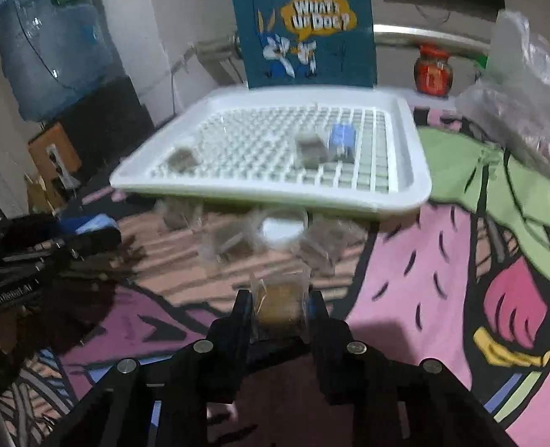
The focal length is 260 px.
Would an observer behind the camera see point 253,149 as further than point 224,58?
No

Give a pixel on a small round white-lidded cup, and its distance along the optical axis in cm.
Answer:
(282,227), 19.4 cm

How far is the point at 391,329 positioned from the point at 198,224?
0.170 meters

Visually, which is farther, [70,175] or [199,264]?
[70,175]

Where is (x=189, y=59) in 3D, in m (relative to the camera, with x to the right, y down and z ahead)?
(-0.215, -0.416, 0.528)

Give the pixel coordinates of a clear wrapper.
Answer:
(279,305)

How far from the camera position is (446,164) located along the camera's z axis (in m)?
0.226

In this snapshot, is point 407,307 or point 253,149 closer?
point 407,307

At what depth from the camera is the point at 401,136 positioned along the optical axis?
0.230 meters

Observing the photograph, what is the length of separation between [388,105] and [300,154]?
185mm

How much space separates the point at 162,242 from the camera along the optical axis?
0.212 meters

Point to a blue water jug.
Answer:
(54, 31)

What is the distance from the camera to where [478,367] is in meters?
0.092

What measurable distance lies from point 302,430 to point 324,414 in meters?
0.014

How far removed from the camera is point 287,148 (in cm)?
26.7

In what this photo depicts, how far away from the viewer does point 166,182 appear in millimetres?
209

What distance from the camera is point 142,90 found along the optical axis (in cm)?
54.0

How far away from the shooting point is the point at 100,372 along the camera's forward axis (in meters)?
0.126

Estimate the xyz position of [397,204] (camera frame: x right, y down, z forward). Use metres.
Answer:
(0.077, -0.013, 0.149)

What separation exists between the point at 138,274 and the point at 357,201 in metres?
0.177
